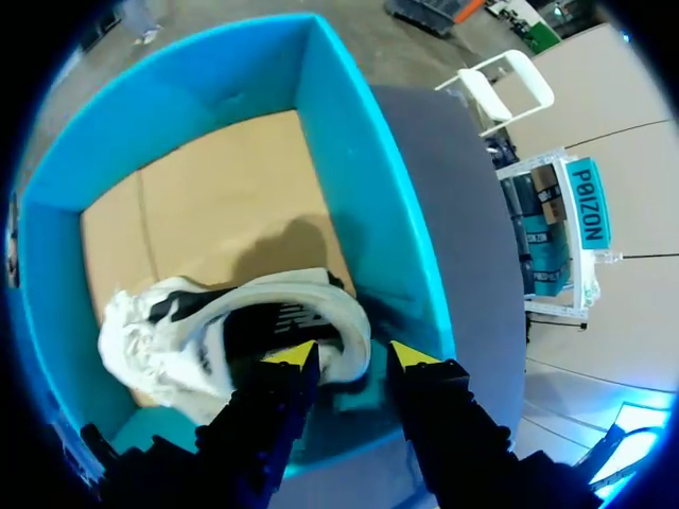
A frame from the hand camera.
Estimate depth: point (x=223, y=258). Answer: 19.8 cm
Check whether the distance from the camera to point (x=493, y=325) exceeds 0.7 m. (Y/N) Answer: N
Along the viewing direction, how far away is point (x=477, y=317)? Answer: 29.8 cm
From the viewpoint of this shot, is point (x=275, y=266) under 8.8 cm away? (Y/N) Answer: N
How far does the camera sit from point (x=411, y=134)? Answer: 26.9 cm
